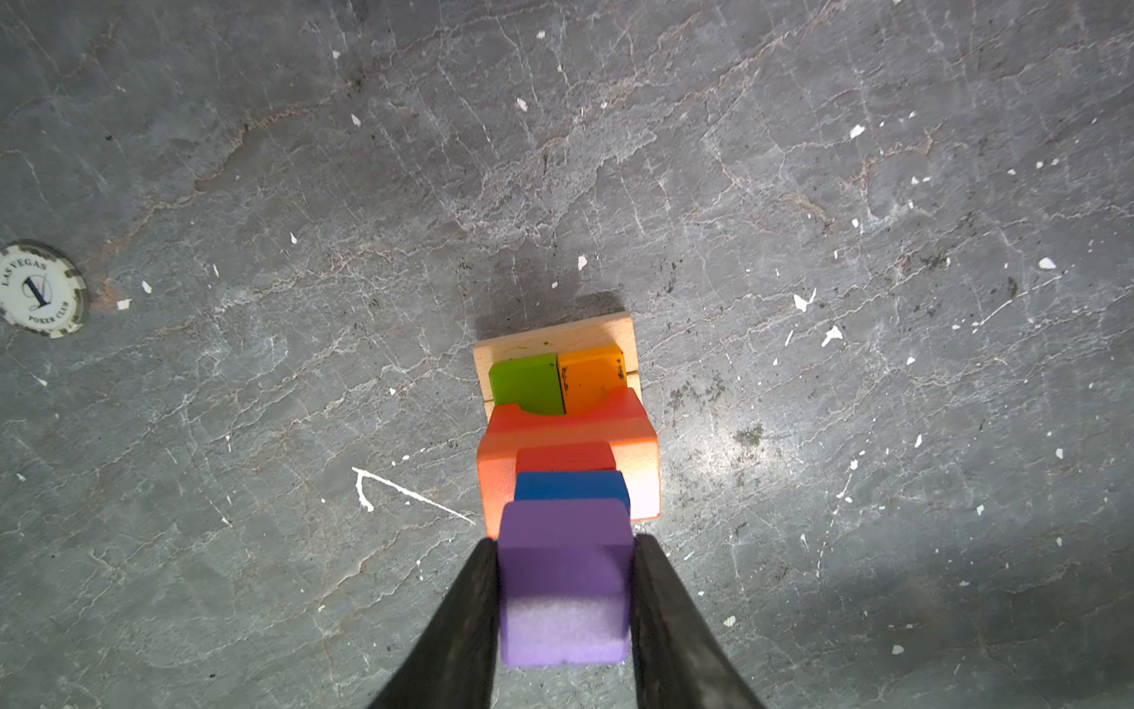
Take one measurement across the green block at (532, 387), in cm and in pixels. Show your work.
Real size: about 2.9 cm
Opposite edges: (493, 393), (559, 383)
Size in the image = sqrt((559 - 493)^2 + (393 - 383)^2) = 67 px
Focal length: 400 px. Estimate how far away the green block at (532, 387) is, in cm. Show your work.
Depth = focal length * real size / size in the image = 400 * 2.9 / 67 = 17.3 cm
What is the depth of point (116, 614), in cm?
22.2
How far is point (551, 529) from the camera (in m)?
0.087
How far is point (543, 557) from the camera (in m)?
0.084
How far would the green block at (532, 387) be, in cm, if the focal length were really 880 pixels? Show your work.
Depth = focal length * real size / size in the image = 880 * 2.9 / 67 = 38.1 cm
